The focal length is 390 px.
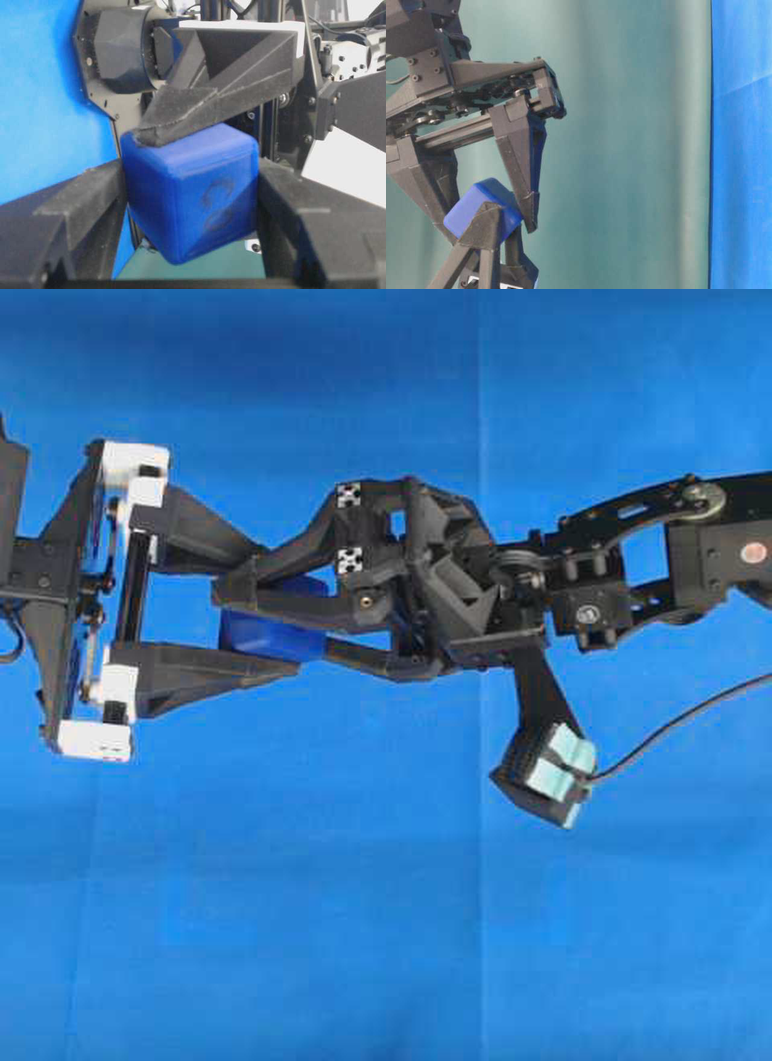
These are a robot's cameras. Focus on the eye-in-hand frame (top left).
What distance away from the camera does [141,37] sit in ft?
1.710

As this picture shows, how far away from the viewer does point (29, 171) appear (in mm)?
462

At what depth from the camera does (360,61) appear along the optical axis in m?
0.341

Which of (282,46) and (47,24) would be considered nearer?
(282,46)

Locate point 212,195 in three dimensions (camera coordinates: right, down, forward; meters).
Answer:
(0.007, 0.015, 0.128)

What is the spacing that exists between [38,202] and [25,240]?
0.021 m

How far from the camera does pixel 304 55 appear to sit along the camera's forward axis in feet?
0.618

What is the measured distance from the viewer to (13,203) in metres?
0.098

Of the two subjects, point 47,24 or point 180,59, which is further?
point 47,24

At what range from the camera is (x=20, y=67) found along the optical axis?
1.452ft

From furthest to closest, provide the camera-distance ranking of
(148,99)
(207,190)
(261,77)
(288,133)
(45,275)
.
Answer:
(148,99) → (288,133) → (261,77) → (207,190) → (45,275)

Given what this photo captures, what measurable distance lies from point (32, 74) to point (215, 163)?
15.61 inches

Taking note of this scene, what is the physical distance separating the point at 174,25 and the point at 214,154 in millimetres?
443

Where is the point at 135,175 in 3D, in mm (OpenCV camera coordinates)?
(-19, 9, 136)

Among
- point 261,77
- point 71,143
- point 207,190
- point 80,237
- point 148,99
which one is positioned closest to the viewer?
point 80,237

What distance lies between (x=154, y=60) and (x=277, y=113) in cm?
37.4

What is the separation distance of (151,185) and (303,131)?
0.384 feet

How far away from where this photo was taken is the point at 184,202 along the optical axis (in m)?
0.123

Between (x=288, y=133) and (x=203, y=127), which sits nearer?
(x=203, y=127)

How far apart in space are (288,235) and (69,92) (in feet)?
1.531

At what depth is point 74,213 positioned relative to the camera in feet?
0.316

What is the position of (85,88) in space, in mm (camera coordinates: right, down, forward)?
(-143, -83, 531)

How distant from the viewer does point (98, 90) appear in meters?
0.554
